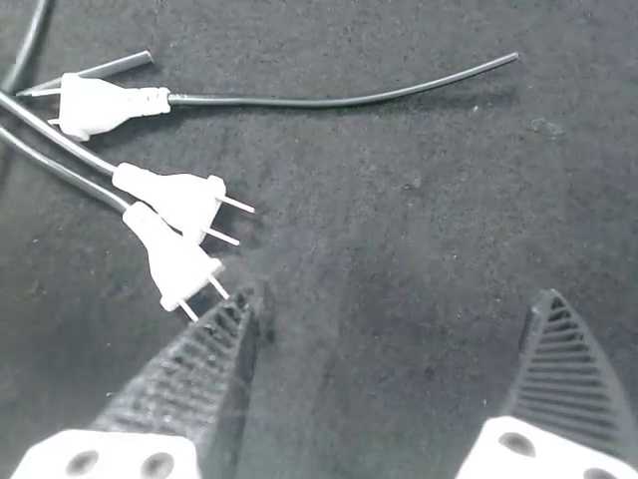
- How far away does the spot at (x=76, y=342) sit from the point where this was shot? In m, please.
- 0.161 m
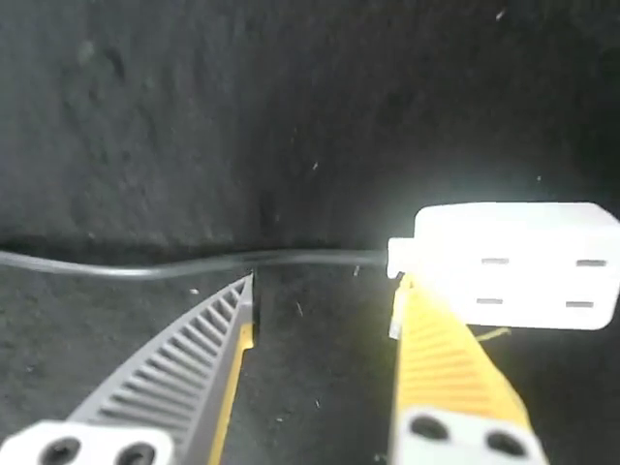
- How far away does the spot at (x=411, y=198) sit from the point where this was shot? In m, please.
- 0.122 m
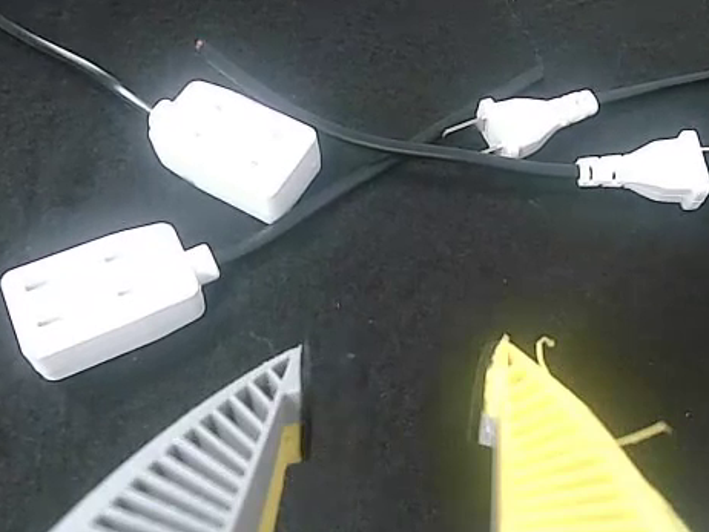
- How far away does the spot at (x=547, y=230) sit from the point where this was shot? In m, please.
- 0.218 m
